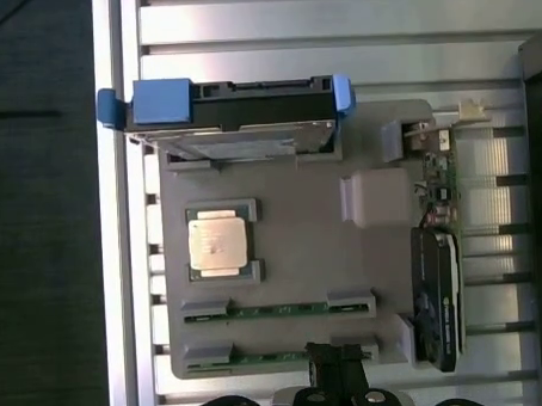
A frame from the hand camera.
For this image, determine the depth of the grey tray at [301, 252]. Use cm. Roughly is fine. 37 cm.
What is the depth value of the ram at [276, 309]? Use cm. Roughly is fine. 36 cm.
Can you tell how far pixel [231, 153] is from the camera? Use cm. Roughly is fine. 31 cm.
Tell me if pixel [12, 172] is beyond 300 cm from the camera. No.
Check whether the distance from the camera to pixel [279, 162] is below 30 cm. No.
